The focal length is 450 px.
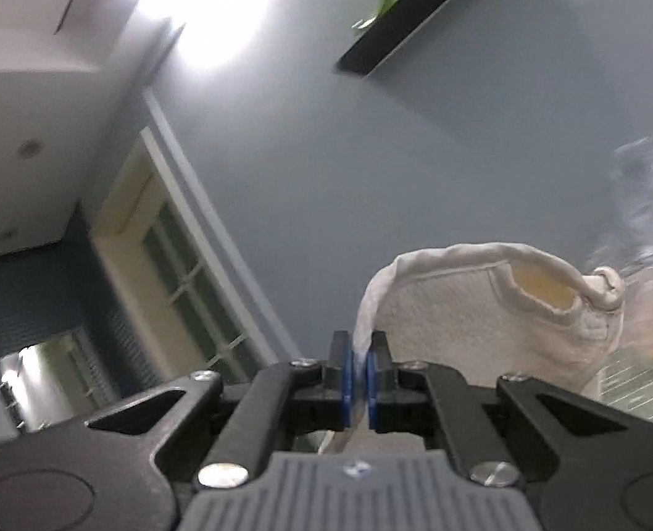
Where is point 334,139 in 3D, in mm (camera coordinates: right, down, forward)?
(21, -347, 1252)

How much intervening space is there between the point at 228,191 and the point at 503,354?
1.47 meters

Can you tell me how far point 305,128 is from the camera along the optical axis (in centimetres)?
130.2

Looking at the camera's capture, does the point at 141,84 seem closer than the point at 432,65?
No

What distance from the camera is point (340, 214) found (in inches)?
51.16

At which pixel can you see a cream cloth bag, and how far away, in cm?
[498,312], 14.9 cm

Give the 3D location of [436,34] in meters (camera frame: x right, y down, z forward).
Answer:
(0.264, -0.566, 1.015)

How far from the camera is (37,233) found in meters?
2.30

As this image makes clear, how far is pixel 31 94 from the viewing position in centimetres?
141.0

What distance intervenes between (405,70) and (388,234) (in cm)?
43.6

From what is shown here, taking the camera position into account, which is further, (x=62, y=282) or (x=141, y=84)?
(x=62, y=282)

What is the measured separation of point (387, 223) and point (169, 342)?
4.612 ft

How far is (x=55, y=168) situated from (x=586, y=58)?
7.144ft

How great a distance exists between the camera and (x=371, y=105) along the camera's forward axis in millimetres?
1163

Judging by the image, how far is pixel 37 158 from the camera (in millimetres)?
1765

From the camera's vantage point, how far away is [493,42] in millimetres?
940

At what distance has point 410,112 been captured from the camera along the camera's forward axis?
3.633 feet

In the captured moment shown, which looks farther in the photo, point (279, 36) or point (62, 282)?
point (62, 282)
